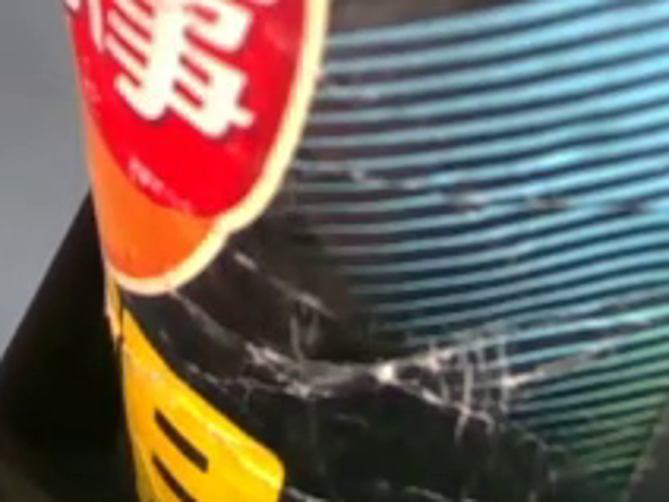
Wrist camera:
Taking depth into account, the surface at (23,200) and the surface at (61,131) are 35 mm apart.
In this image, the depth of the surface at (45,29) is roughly 361 mm.
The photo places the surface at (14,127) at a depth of 328 mm.
